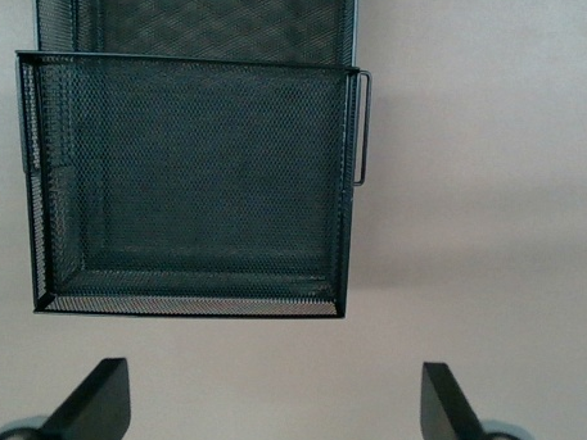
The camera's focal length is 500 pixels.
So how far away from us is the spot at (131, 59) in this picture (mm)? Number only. 358
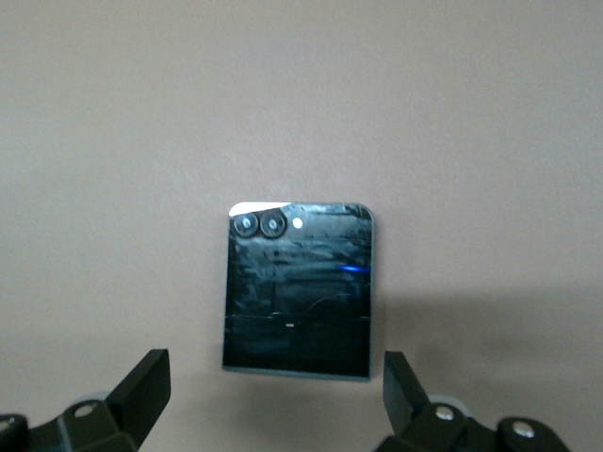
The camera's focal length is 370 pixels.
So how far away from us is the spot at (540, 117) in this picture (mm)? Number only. 178
